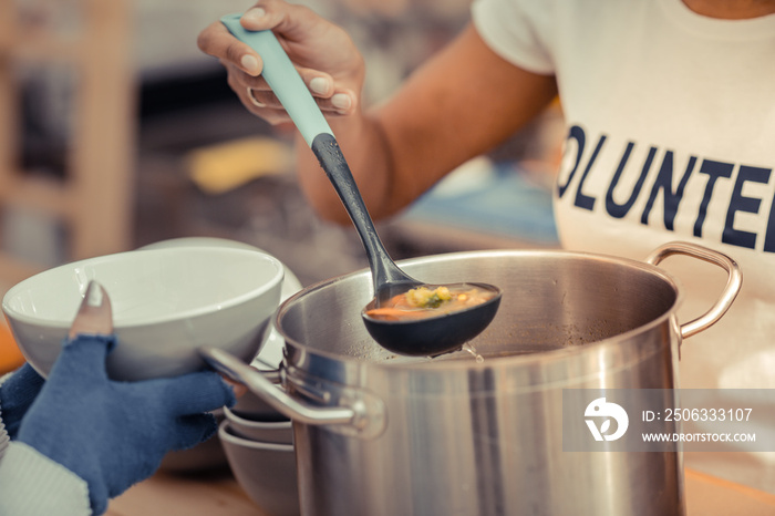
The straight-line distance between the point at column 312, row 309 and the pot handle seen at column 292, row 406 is 16.6 cm.
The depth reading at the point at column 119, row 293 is 93.8 cm.
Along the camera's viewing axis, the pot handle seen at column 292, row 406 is 76.6 cm out.
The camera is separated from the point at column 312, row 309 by 92.3 cm.
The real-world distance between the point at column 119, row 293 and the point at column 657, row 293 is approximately 39.6 cm.
